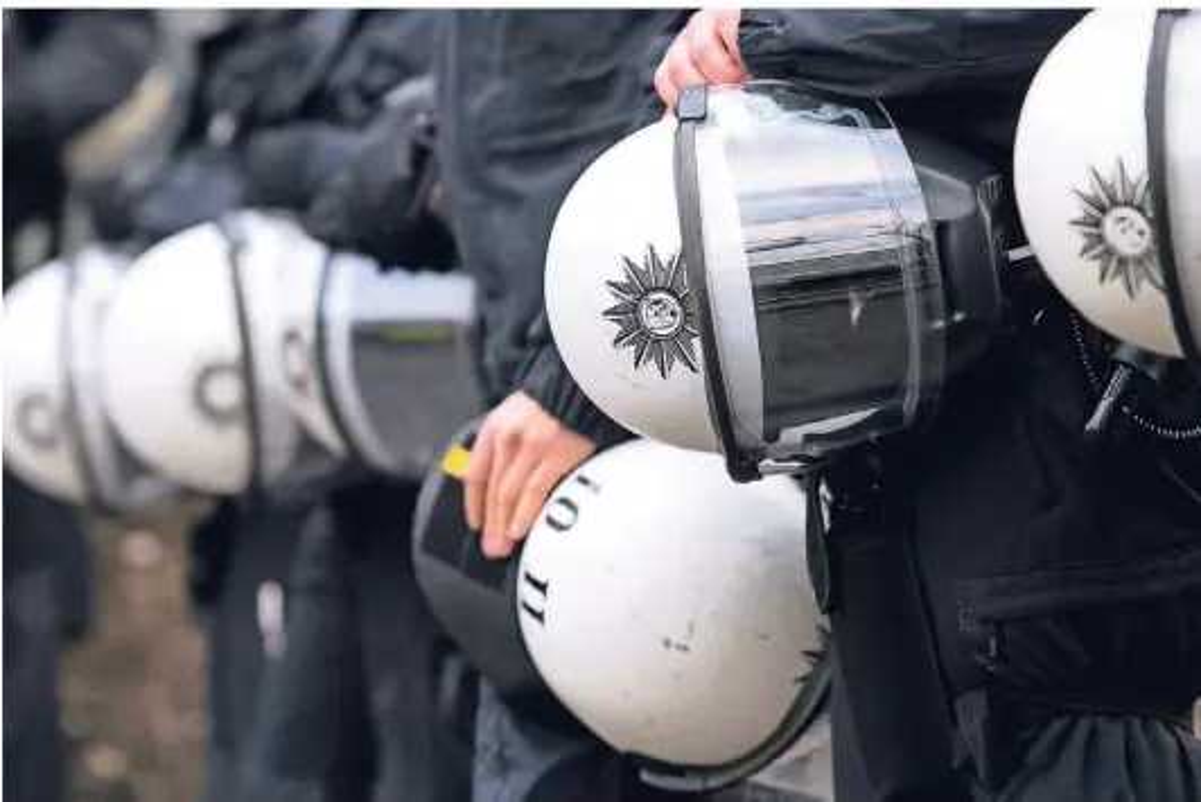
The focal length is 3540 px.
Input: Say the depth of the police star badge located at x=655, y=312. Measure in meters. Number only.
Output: 2.58
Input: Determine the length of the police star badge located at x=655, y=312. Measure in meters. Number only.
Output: 0.09
